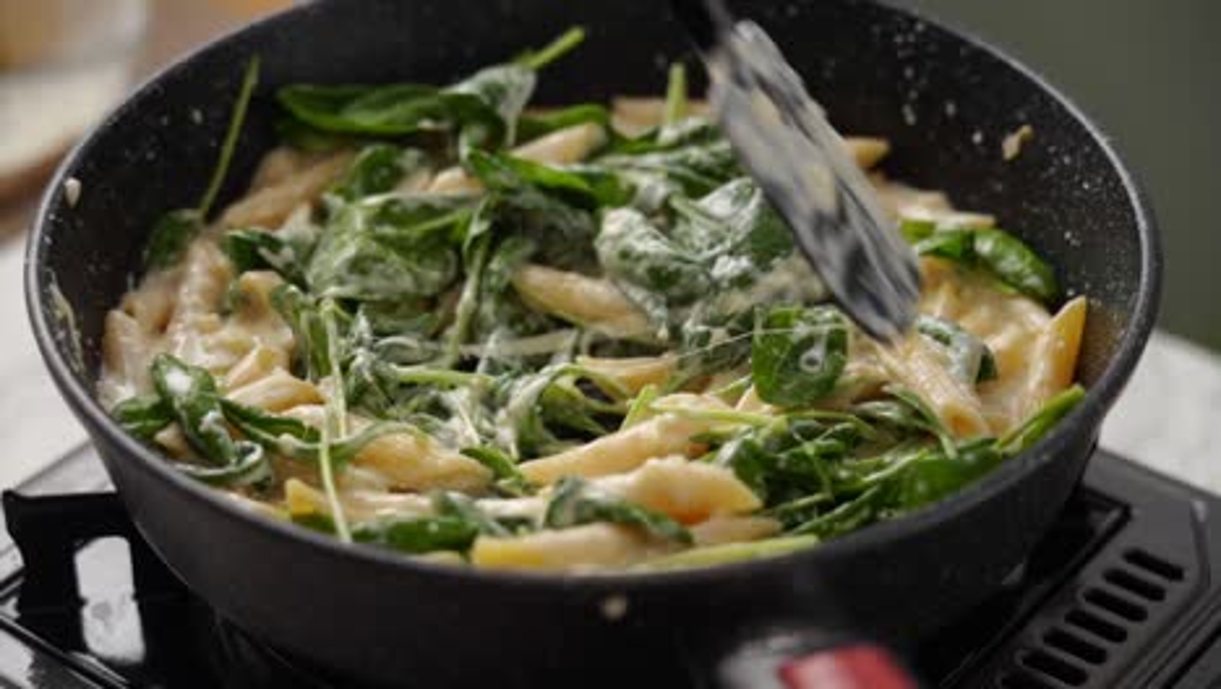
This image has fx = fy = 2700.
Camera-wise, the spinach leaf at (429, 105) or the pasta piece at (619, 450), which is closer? The pasta piece.
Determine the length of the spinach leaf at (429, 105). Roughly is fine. 9 cm.
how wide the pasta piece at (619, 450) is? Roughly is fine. 1 cm.
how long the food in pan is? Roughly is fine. 25 cm.
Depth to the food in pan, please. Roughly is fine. 71 cm.
